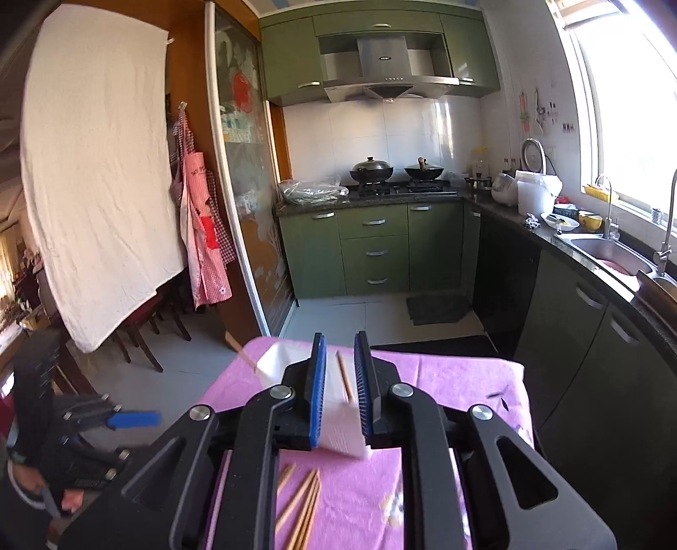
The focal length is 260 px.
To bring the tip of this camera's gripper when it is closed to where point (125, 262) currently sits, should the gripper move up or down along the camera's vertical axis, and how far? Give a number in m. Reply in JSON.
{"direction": "up", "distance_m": 0.104}

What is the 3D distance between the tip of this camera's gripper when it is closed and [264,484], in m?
0.09

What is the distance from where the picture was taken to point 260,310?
54.61 inches

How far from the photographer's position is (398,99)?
174.4 centimetres

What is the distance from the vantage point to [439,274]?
72.06 inches

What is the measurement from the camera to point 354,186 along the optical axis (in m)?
2.02

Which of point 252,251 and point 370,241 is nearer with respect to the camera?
point 252,251

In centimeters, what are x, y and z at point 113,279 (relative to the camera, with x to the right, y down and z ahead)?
(-86.0, 0.2, 73.1)

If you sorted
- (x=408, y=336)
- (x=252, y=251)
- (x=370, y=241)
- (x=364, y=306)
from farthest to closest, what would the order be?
(x=364, y=306) → (x=370, y=241) → (x=408, y=336) → (x=252, y=251)

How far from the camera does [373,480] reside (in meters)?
0.27

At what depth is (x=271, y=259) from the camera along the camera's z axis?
5.456 feet

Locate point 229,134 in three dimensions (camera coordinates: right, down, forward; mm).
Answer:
(-555, -751, 1119)

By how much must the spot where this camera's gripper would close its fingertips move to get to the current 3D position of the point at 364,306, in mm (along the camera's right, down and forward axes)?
(213, 174, 1841)

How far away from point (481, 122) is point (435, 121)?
451 millimetres

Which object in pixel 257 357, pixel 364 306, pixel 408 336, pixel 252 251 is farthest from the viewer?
pixel 364 306

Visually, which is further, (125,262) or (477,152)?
(477,152)

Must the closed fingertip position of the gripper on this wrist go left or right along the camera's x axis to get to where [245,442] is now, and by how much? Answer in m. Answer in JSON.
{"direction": "left", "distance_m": 0.026}

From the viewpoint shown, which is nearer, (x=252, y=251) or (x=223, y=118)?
(x=223, y=118)

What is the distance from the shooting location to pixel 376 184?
1.88m

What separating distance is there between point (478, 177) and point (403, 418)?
210.9 centimetres

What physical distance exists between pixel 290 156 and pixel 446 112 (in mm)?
1410

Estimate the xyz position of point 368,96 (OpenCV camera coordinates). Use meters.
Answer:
(0.259, -1.478, 1.720)

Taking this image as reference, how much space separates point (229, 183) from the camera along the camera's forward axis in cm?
110.7

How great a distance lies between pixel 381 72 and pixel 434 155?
0.83 metres

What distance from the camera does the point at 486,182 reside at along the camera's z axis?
164.3 centimetres

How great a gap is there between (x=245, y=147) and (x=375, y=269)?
1.20 metres

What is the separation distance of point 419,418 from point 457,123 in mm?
2427
